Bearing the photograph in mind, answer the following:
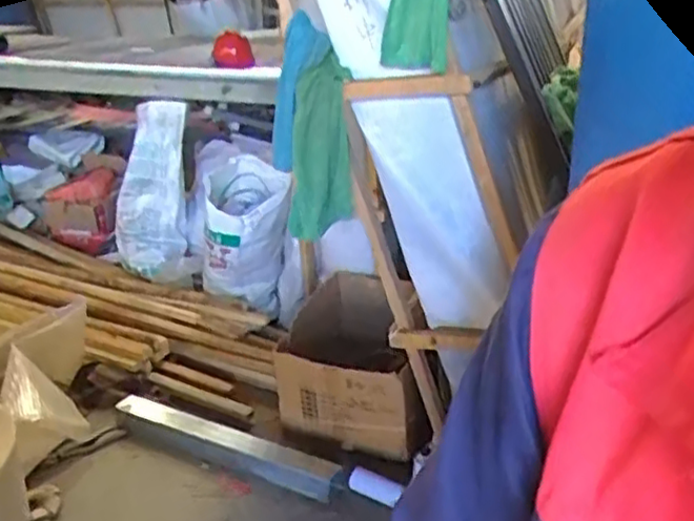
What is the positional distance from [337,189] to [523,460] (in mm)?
1208

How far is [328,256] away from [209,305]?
1.839 ft

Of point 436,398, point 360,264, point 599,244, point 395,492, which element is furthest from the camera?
point 360,264

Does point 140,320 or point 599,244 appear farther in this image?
point 140,320

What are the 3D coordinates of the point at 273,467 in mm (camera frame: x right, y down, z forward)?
(-190, 541, 1900)

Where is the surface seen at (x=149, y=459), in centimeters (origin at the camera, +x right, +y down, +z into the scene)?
(-54.5, 55.1, 201.5)

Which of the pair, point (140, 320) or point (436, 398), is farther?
point (140, 320)

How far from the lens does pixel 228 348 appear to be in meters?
2.560

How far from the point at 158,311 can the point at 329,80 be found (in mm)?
1600

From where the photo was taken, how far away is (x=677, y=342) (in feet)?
0.763

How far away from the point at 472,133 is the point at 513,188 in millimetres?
211

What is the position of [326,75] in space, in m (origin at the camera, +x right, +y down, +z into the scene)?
(-0.040, -0.364, 1.430)

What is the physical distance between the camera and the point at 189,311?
2.715 metres

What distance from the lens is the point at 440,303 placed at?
155.7 centimetres

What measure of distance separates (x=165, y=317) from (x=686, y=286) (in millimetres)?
2634

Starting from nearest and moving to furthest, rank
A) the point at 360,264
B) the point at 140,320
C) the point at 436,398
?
the point at 436,398, the point at 360,264, the point at 140,320

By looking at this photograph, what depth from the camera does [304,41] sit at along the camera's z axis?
1.426m

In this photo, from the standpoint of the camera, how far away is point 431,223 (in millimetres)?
1493

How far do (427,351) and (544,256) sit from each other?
1.318 m

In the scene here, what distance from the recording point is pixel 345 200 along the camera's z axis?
1.510m

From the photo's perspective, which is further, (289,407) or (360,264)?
(360,264)

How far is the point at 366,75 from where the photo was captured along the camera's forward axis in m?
1.382

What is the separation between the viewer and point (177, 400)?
2.214m
